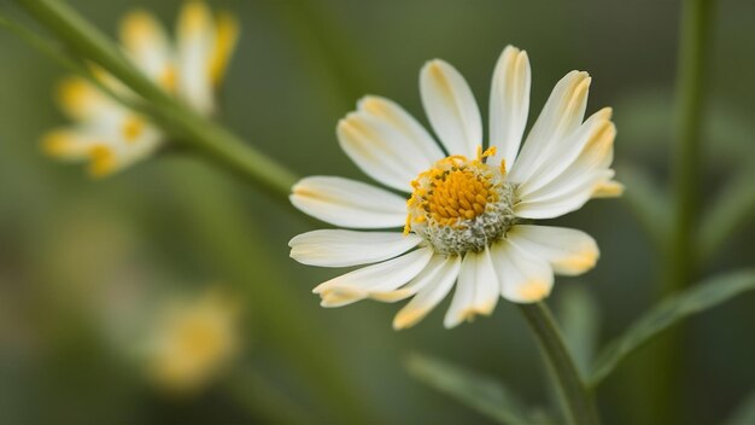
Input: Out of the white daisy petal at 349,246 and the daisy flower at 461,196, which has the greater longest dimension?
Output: the daisy flower
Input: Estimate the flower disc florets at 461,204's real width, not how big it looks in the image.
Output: 1.4 centimeters
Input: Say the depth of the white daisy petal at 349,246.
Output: 17.8 centimeters
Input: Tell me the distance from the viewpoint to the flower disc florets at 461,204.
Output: 18.6 centimeters
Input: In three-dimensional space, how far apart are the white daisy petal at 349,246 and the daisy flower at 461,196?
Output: 1.7 centimeters
